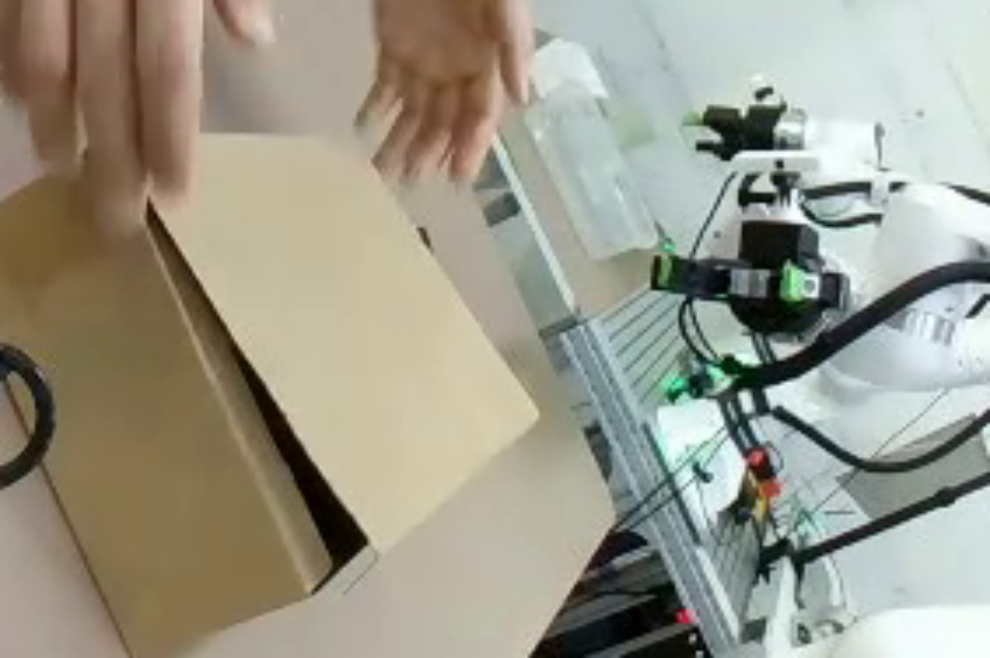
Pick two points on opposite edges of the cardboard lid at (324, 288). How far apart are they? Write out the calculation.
True size ≈ 17.6 cm
Endpoints: (222, 138), (459, 485)
Size in the image = √((459 - 222)² + (485 - 138)²) = 420 px
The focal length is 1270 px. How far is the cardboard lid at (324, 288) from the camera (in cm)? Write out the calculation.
Distance from the camera = focal length · true size / size in the image = 1270 · 17.6 / 420 = 53.2 cm
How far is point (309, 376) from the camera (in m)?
0.470
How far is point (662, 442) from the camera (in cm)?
197.9
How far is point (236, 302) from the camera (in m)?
0.460
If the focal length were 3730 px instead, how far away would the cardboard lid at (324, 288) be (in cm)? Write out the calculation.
Distance from the camera = focal length · true size / size in the image = 3730 · 17.6 / 420 = 156.3 cm
